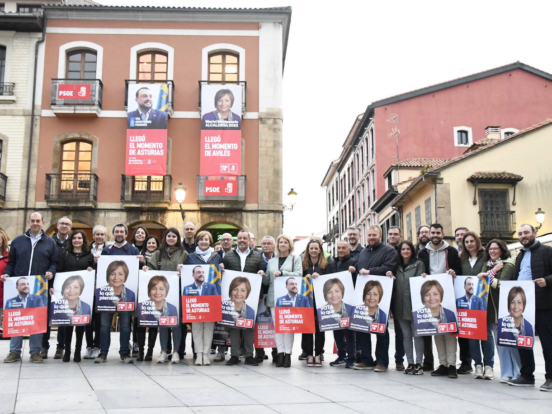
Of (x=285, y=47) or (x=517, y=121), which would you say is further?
(x=517, y=121)

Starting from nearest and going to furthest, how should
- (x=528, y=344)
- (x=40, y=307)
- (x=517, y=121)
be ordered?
1. (x=528, y=344)
2. (x=40, y=307)
3. (x=517, y=121)

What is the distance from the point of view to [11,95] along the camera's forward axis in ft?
78.7

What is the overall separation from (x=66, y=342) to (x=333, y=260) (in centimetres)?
422

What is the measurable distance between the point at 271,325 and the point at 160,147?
15298 millimetres

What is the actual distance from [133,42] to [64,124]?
4484 mm

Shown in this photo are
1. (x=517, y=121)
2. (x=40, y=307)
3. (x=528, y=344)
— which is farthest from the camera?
(x=517, y=121)

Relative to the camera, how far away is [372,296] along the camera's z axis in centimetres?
852

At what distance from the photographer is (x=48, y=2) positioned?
1073 inches

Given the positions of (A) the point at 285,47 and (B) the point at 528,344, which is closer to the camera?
(B) the point at 528,344

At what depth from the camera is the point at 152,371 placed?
7776 millimetres

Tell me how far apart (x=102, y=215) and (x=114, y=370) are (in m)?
16.5

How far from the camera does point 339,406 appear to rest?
18.4ft

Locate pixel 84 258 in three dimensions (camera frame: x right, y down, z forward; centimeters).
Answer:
(-288, 78, 882)

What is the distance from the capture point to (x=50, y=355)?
30.9ft

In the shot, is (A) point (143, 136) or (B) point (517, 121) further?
(B) point (517, 121)

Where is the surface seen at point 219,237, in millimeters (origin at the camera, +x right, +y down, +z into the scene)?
(-2383, 1267, 24846)

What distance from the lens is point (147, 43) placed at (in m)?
24.7

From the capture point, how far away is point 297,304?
880cm

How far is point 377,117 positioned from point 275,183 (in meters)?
16.6

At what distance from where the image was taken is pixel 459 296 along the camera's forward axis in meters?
8.19

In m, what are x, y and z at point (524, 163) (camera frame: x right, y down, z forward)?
(11.60, -2.04, 27.86)

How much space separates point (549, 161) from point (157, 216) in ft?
60.1
